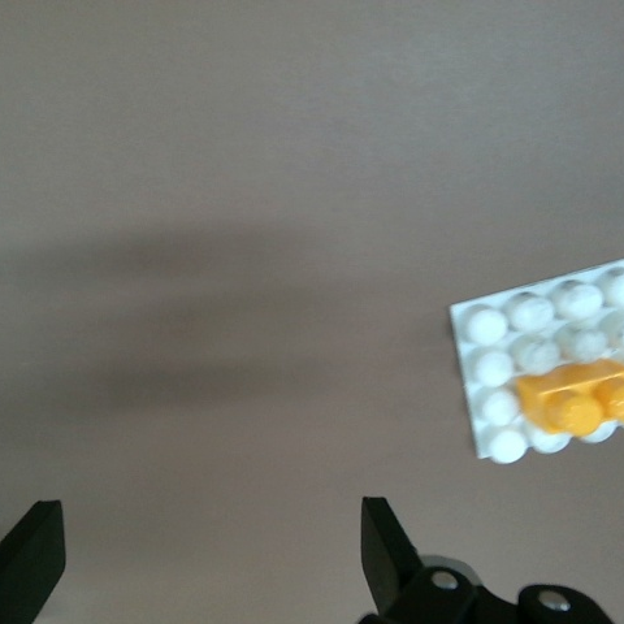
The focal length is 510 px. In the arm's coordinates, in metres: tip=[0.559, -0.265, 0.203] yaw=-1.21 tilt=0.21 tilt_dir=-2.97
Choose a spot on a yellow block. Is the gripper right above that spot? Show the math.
Yellow block: pixel (581, 397)
Where the gripper would land: (244, 318)
Gap right in the picture ≈ 0.214 m
Gap up in the picture ≈ -0.035 m
Picture right, in the arm's axes = (cos(yaw), sin(yaw)) = (cos(-1.21), sin(-1.21)) = (0.353, -0.936)
Picture up, in the arm's axes = (-sin(yaw), cos(yaw)) = (0.936, 0.353)
Move = gap right × picture right + gap up × picture up = 0.214 × (0.353, -0.936) + (-0.035) × (0.936, 0.353) = (0.043, -0.213) m
Goal = tip + move = (0.559, -0.265) + (0.043, -0.213) = (0.602, -0.478) m
Distance to move = √(0.043² + (-0.213)²) = 0.217 m
Lined up (within 0.02 m)? 0.217 ≥ 0.02, so no
